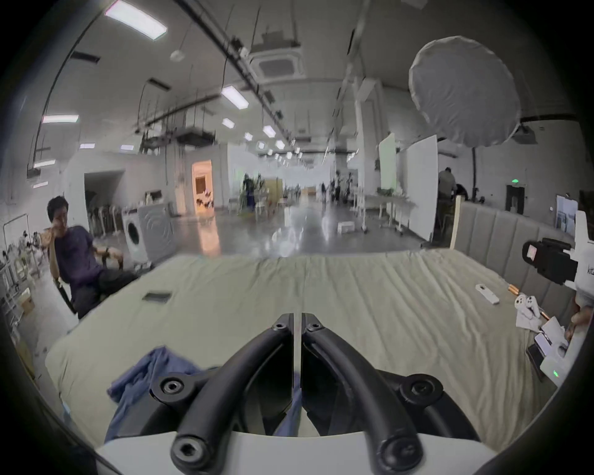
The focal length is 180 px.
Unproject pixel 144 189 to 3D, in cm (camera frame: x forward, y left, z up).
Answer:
(493.4, 585.8, 188.9)

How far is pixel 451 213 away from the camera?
2794 mm

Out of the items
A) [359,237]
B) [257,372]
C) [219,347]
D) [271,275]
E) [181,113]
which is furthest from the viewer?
[181,113]

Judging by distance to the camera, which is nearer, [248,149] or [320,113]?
[320,113]

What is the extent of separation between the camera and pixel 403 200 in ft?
9.92

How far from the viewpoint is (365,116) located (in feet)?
15.81

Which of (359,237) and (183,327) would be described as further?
(359,237)

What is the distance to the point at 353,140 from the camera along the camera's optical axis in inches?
252.99

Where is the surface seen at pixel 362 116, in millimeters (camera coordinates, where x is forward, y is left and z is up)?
(4840, -2234, 4189)

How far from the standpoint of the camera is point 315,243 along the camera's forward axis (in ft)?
9.23

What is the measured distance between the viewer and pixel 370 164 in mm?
5194

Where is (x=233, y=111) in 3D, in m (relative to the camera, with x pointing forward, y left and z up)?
(5.607, 2.548, 5.084)

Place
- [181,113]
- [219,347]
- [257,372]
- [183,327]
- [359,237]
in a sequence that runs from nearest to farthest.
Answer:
[257,372] < [219,347] < [183,327] < [359,237] < [181,113]

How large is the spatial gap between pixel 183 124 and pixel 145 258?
638.9 cm

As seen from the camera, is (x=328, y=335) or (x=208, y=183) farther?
(x=208, y=183)

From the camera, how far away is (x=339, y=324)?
1.537 ft

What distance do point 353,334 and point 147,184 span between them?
7.91m

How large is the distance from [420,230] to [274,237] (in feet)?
8.83

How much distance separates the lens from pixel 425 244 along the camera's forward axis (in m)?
2.37

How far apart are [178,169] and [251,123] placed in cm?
361.9

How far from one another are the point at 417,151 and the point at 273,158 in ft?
19.09

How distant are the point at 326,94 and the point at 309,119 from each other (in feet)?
4.88

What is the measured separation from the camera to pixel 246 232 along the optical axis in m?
3.70
